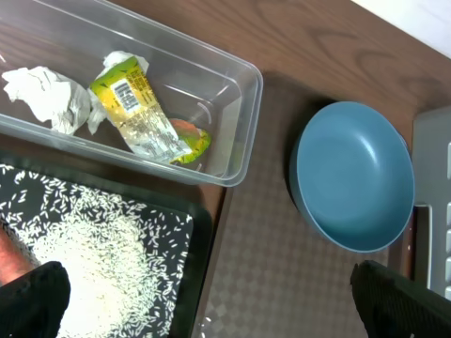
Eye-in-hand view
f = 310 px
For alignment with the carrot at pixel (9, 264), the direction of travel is left.
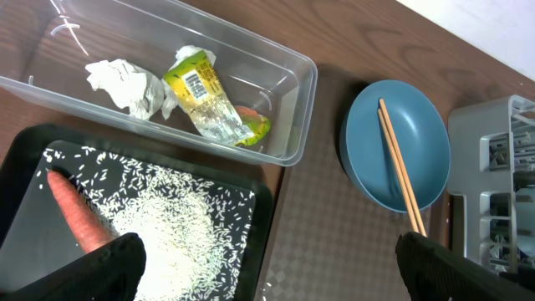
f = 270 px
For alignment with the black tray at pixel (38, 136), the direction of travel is left.
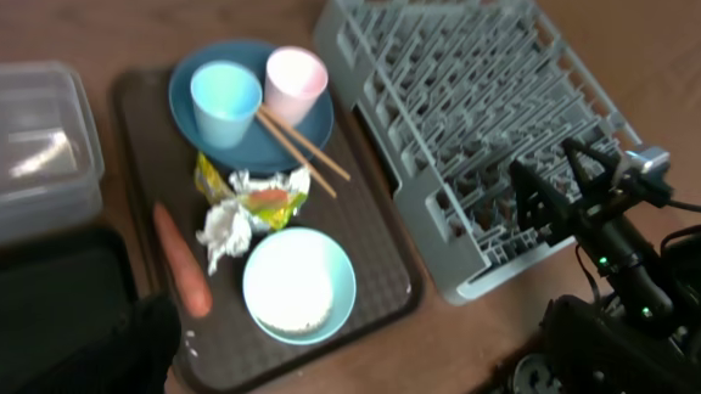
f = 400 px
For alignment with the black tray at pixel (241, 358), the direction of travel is left.
